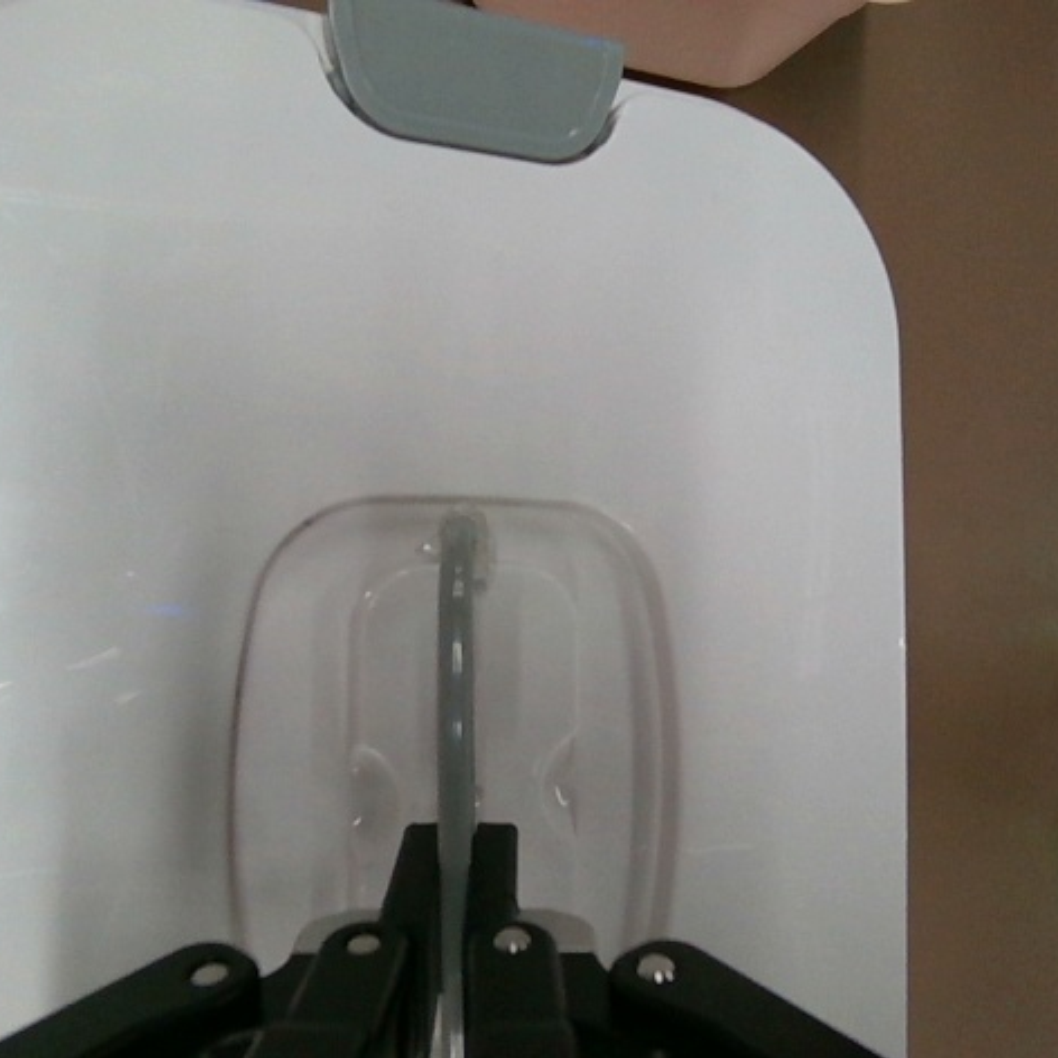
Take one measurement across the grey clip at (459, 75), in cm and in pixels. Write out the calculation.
Physical size: about 6.7 cm
Edges: (334, 54), (612, 102)
Size in pixels = sqrt((612 - 334)^2 + (102 - 54)^2) = 282 px
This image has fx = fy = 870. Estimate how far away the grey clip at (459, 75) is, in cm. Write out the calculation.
Distance from the camera = focal length * physical size / size in pixels = 870 * 6.7 / 282 = 20.7 cm
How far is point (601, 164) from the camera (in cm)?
21.3
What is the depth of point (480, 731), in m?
0.206
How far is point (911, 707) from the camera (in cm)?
53.1
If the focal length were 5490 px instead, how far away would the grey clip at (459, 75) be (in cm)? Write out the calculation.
Distance from the camera = focal length * physical size / size in pixels = 5490 * 6.7 / 282 = 130.4 cm
